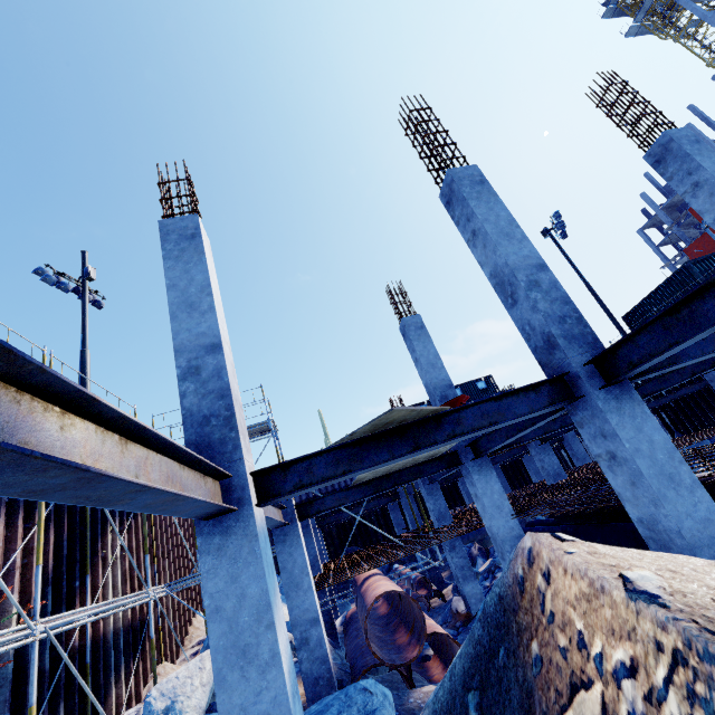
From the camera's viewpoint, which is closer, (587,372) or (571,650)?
(571,650)

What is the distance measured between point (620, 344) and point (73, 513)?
13124mm

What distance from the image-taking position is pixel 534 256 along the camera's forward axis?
5.67 meters

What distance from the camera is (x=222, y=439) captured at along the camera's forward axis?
4.14m

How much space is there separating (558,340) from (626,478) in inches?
75.6

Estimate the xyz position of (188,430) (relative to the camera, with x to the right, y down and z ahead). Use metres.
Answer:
(-1.97, 0.85, 4.16)

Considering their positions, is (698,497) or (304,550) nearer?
(698,497)

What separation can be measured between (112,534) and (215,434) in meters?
10.6

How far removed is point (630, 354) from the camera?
14.1 feet

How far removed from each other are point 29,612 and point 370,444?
356 inches

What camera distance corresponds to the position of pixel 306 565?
7934 mm

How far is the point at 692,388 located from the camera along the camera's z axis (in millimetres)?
18000

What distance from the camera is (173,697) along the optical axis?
22.0ft

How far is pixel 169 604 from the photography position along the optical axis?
13570 millimetres

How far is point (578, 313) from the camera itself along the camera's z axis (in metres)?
5.22

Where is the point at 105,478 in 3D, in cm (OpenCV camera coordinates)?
(-117, 56, 165)

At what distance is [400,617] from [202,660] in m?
4.93

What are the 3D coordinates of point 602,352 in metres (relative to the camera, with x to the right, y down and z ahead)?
(3.07, -0.06, 4.48)

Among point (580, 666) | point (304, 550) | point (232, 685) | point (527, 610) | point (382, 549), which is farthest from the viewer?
point (382, 549)

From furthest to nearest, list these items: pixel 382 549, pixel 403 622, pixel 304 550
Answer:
pixel 382 549, pixel 403 622, pixel 304 550

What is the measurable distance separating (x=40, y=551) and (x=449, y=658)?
898 centimetres

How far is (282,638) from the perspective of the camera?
3525 millimetres

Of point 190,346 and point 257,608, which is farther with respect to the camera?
point 190,346
